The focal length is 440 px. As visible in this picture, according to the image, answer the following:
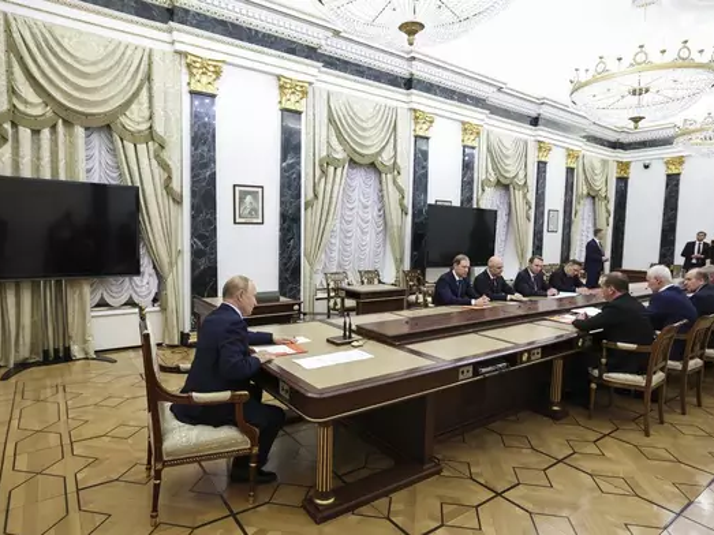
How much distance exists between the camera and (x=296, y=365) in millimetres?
2479

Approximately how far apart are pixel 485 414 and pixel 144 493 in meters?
2.51

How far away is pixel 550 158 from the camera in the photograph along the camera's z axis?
1007 cm

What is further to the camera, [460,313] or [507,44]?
[507,44]

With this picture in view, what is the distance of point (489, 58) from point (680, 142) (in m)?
3.83

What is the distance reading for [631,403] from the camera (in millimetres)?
4147

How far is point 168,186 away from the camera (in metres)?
5.19

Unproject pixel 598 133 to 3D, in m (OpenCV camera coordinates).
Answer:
(6.12, -3.41, 11.25)

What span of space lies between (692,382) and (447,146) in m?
5.12

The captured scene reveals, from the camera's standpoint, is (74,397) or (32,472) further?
(74,397)

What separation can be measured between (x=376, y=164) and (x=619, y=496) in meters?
5.58

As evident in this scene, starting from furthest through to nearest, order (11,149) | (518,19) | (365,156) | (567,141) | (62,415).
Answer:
(567,141) → (365,156) → (518,19) → (11,149) → (62,415)

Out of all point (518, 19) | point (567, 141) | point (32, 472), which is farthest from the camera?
point (567, 141)

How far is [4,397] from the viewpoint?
3.74 m

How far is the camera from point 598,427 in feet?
11.8

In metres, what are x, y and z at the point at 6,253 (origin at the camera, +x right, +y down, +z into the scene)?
(-3.47, -0.14, 4.20)

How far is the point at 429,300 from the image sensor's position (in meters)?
6.05

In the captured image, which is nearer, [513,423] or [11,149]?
[513,423]

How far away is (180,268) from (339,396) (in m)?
3.98

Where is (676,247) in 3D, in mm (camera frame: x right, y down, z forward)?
(8073, -500, 11278)

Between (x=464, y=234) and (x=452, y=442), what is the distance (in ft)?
17.7

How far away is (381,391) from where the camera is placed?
2265 millimetres

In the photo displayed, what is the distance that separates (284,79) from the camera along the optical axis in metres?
5.89
